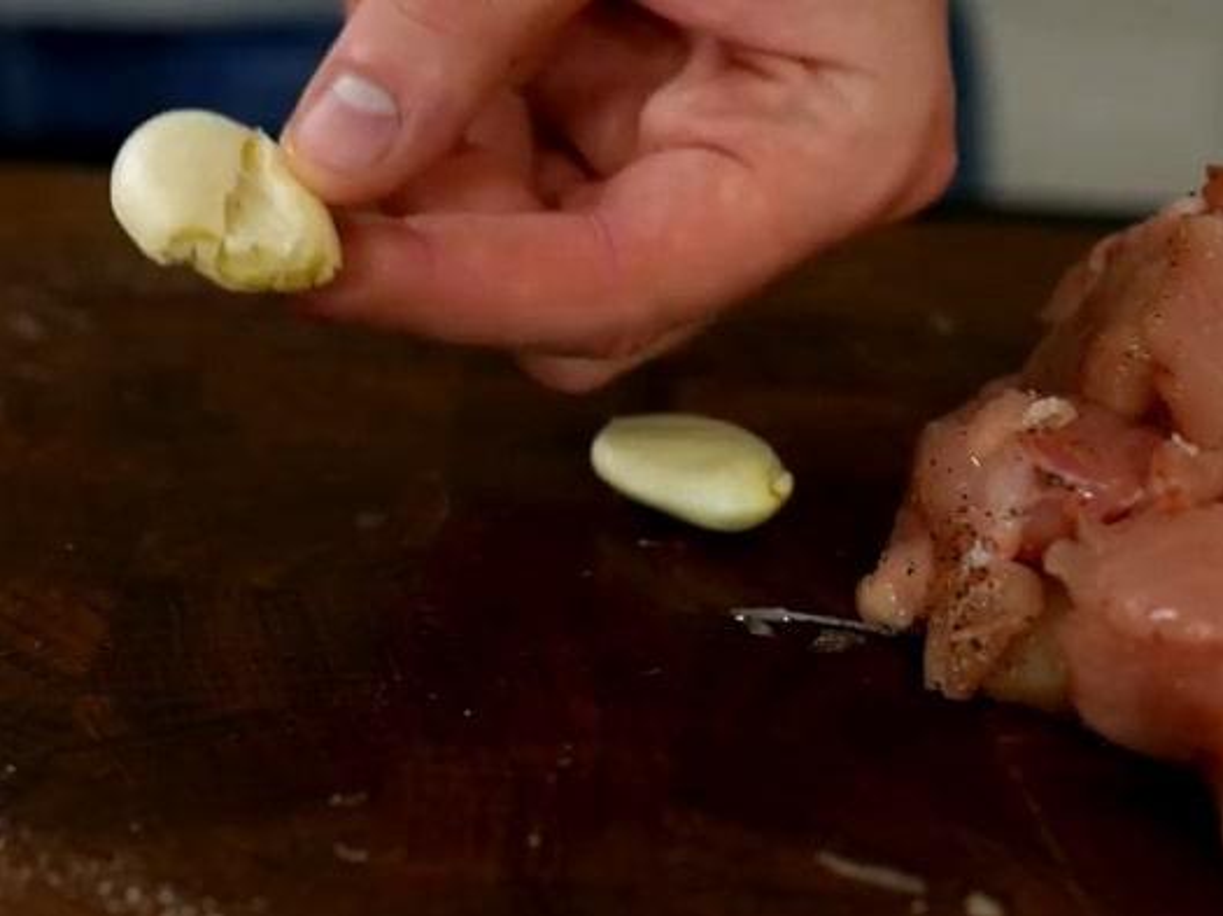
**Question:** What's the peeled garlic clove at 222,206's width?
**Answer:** 1.8 cm

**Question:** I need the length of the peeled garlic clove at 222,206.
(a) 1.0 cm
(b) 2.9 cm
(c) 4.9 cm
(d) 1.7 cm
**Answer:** (b)

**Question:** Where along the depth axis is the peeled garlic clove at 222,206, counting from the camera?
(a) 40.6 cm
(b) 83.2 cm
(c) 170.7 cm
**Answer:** (a)

